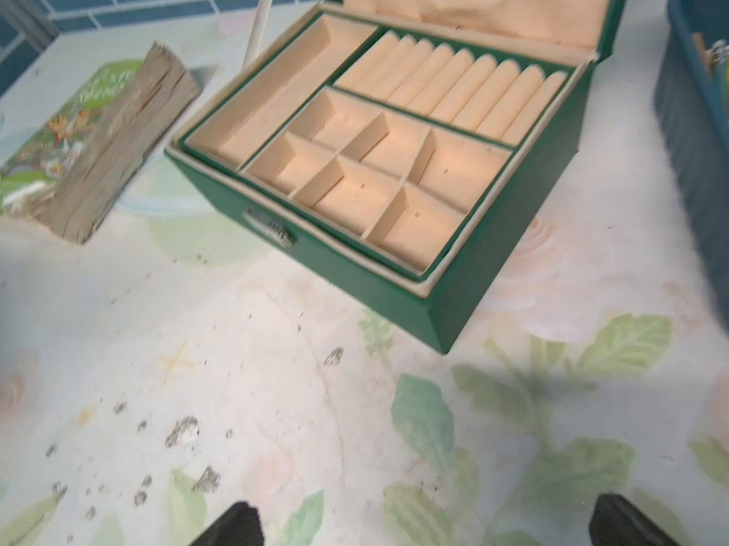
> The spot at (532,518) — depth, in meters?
That's 0.16 m.
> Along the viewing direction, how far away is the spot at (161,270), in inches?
Roughly 13 in.
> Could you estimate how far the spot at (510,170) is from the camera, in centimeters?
18 cm from the camera.
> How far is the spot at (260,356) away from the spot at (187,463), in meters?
It comes to 0.07 m.
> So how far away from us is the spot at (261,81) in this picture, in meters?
I'd say 0.31 m.
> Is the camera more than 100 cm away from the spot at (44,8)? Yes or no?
No
